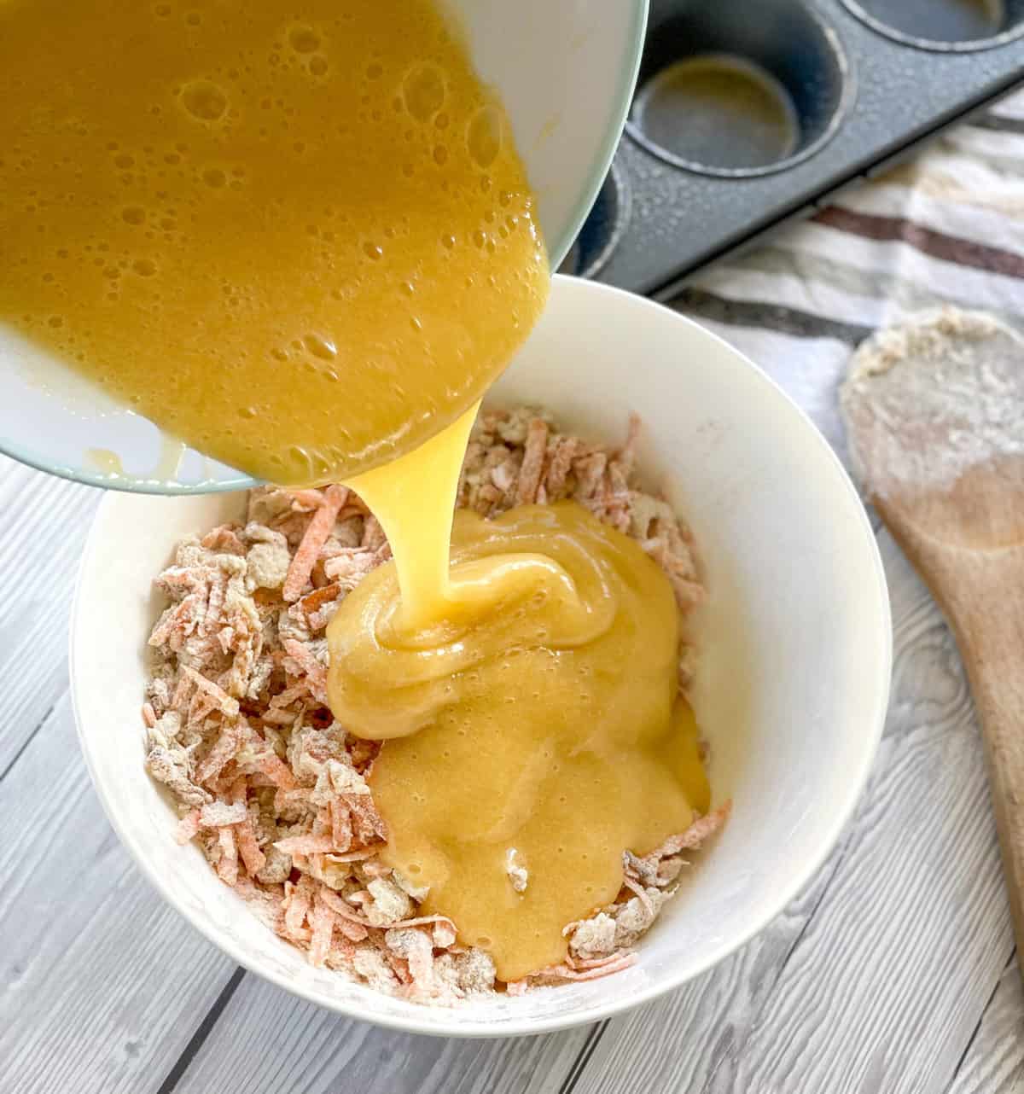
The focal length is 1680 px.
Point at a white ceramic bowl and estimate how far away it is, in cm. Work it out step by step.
Pixel: (744, 693)
Opposite edges: (109, 813), (875, 555)
Apparent size = sqrt((875 - 109)^2 + (813 - 555)^2) = 808 px
Actual size ≈ 22.0 cm
Depth = focal length * actual size / apparent size = 1680 * 22.0 / 808 = 45.7 cm
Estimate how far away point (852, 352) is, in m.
0.573
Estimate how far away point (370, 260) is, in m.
0.376
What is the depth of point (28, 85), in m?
0.347
